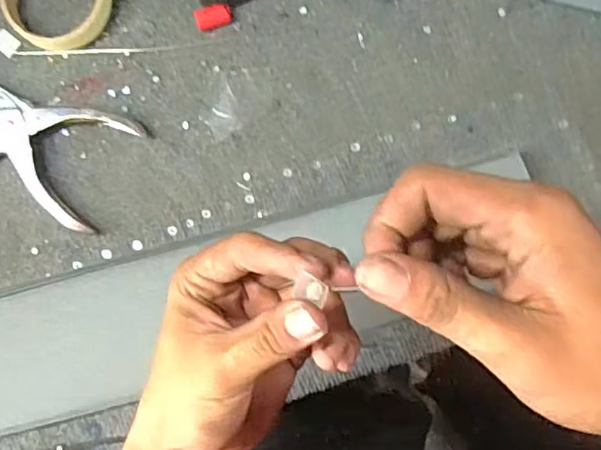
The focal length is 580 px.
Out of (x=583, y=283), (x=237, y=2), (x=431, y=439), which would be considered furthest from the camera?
(x=237, y=2)

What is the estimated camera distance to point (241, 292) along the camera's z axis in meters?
0.308

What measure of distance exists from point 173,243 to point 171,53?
6.13 inches

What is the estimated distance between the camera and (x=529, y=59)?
1.537 feet

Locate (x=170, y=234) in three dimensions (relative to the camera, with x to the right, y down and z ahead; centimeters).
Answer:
(-10.6, 0.8, 45.3)

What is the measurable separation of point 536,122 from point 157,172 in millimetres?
298

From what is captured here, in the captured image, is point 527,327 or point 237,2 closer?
point 527,327

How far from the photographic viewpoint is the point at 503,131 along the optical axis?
464mm

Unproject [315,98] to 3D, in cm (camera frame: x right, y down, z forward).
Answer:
(1.1, -10.2, 46.2)

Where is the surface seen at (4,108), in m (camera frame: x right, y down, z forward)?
(-0.237, -0.094, 0.431)

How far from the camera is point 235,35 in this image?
0.460 metres

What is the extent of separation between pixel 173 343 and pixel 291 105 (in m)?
0.244

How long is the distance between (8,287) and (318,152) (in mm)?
274

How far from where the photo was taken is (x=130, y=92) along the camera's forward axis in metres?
0.454

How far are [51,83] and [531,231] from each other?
1.266 feet

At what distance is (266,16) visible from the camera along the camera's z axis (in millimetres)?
462

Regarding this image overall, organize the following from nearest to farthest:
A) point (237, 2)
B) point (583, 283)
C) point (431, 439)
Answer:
point (583, 283)
point (431, 439)
point (237, 2)

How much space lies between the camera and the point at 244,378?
0.853 feet

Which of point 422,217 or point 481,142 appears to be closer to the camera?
point 422,217

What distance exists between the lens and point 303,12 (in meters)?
0.461

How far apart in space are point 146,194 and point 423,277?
290 millimetres

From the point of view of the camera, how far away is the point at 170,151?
1.498ft

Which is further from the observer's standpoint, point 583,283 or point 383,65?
point 383,65
